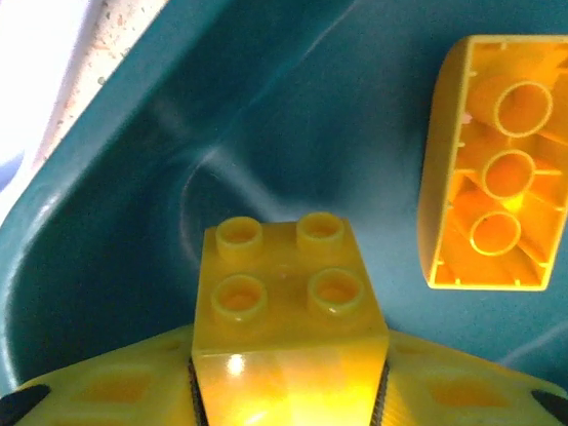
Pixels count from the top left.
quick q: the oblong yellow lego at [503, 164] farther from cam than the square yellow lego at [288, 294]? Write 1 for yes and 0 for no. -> 1
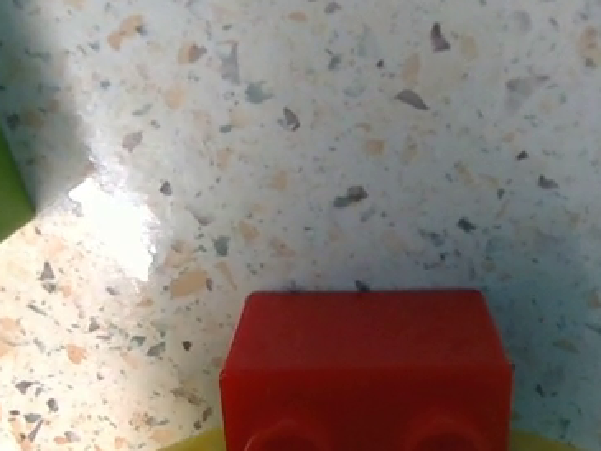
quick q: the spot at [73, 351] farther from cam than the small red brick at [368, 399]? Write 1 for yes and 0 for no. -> 1
